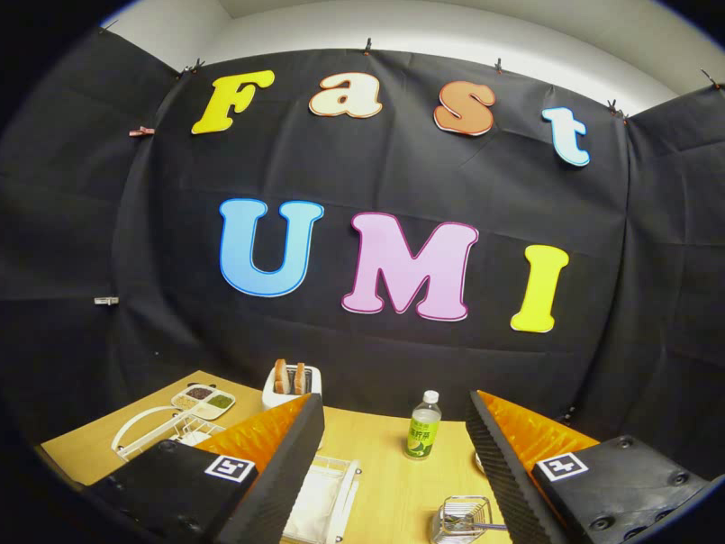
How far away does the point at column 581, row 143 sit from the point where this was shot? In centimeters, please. 71.2
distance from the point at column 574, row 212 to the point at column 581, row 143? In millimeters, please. 308
